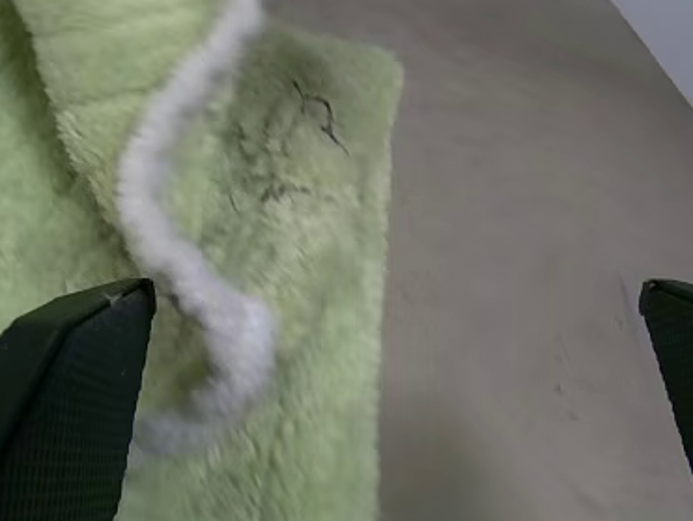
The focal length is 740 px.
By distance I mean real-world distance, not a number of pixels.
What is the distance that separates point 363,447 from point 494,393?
37mm

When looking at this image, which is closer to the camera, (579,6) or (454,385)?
(454,385)

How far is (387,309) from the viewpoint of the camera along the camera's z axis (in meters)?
0.161

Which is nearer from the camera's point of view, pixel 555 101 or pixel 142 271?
pixel 142 271

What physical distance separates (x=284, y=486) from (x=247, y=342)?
23 millimetres

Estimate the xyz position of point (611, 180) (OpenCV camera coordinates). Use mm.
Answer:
(81, -25, 226)

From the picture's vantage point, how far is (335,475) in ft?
0.393

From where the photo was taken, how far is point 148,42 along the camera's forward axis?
0.123 meters

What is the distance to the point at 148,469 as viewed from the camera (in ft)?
0.346

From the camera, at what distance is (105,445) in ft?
0.269

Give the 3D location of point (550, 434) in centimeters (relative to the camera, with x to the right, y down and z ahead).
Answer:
(4.0, 3.4, 14.7)

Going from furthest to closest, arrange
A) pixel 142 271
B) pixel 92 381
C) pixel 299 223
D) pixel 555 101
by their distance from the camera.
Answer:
1. pixel 555 101
2. pixel 299 223
3. pixel 142 271
4. pixel 92 381

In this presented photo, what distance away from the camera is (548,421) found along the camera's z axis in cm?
14.9

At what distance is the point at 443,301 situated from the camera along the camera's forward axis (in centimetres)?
16.8

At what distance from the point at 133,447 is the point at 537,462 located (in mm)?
77

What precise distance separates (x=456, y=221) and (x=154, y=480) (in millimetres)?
111

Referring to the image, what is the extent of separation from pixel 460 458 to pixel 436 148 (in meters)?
0.105

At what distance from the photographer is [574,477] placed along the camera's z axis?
141mm

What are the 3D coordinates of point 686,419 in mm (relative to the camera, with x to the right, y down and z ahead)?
(43, 20, 94)

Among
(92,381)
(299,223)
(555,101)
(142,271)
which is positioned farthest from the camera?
(555,101)

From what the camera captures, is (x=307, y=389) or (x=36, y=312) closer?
(x=36, y=312)

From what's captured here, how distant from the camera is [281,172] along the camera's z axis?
0.167 meters
